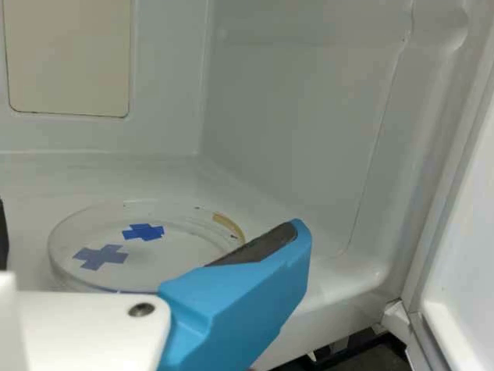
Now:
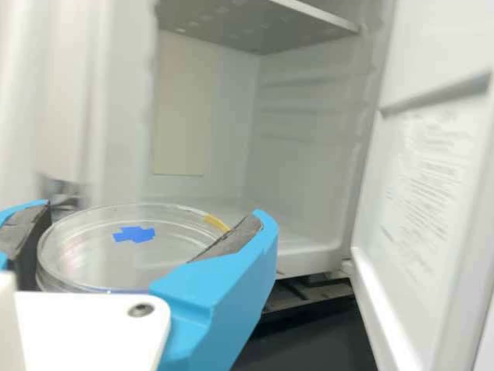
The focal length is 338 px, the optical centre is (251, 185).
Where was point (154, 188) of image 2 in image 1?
[32, 139]
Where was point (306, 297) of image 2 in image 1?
out of view
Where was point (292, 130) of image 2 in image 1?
[287, 27]
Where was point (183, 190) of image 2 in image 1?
[89, 142]
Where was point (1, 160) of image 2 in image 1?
out of view
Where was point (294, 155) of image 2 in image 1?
[290, 80]
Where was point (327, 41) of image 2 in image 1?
out of view
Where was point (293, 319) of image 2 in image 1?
out of view
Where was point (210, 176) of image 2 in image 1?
[139, 118]
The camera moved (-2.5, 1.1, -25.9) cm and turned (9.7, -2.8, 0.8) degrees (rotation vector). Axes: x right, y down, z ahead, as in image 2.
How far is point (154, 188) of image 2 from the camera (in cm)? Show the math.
Match in image 1: (32, 139)
Lens distortion: small
Corrected for the turn = (32, 139) rotated by (-9.7, 2.8, -0.8) degrees = (56, 200)
Disparity in x = 56 - 154 = -98 px
Pixels from centre = 56 - 251 = -195 px
Depth = (focal length * move right - pixels from centre * move ahead) / disparity = (338 * (-2.5) - (-195) * (-25.9)) / (-98) = (-845 - 5050.5) / (-98) = -5895.5 / (-98) = 60.2 cm
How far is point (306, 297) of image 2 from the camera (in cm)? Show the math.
Match in image 1: out of view, so can't triangulate
Depth by eye: about 41.5 cm
